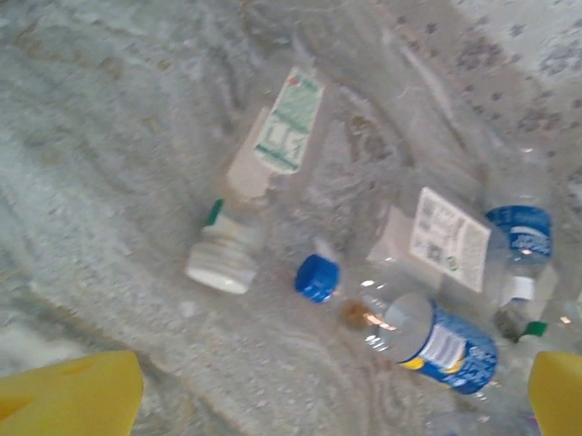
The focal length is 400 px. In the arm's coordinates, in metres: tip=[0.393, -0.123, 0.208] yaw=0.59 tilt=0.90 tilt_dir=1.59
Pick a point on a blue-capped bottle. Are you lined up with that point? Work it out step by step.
Blue-capped bottle: pixel (379, 302)
Where the gripper would land, going straight down: (164, 351)
Gap right in the image ~ 0.166 m
Gap up in the image ~ 0.037 m
Image right, in the arm's axes = (cos(yaw), sin(yaw)) = (cos(0.59), sin(0.59)) = (0.831, 0.556)
Image up, in the arm's axes = (-sin(yaw), cos(yaw)) = (-0.556, 0.831)
Move = gap right * image right + gap up * image up = 0.166 * (0.831, 0.556) + 0.037 * (-0.556, 0.831) = (0.117, 0.123) m
Goal = tip + move = (0.393, -0.123) + (0.117, 0.123) = (0.510, 0.000) m
Distance to move = sqrt(0.117**2 + 0.123**2) = 0.170 m
Lined up (within 0.02 m)? 0.170 >= 0.02, so no
